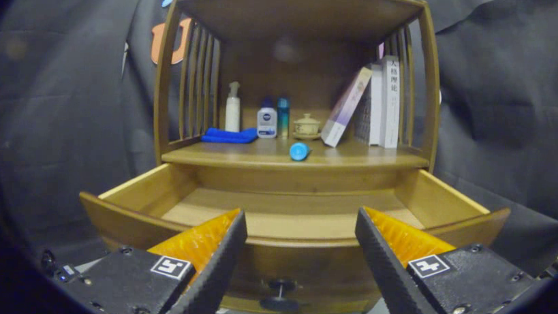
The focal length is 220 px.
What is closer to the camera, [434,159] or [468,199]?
[468,199]

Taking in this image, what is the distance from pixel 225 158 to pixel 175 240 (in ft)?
1.011

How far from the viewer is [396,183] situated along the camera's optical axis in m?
0.446

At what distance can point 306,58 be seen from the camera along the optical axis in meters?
0.639

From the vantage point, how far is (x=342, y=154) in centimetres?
44.7

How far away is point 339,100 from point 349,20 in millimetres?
273

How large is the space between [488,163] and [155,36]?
1766 mm

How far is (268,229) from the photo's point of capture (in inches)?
13.82

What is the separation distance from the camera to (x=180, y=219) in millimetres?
360

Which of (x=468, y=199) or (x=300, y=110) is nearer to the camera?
(x=468, y=199)

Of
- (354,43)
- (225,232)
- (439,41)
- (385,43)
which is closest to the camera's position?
(225,232)

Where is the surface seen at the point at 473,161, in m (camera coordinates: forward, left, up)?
(0.635, -0.784, -0.061)

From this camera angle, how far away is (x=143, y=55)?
3.035ft

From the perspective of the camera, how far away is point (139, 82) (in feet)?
3.256

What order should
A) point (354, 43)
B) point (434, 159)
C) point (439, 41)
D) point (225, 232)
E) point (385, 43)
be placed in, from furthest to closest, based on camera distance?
point (439, 41) > point (354, 43) > point (385, 43) > point (434, 159) > point (225, 232)

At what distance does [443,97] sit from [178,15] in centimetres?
109.4

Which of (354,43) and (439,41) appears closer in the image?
(354,43)

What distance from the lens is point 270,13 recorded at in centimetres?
41.6

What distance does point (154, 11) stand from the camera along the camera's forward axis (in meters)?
0.869

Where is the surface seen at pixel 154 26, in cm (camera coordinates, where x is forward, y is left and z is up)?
(89.7, 77.3, 81.3)

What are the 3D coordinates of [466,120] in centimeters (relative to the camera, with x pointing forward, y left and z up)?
(65.7, -78.1, 14.3)

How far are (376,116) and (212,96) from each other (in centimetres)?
50.6

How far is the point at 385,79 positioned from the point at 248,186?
0.449 m
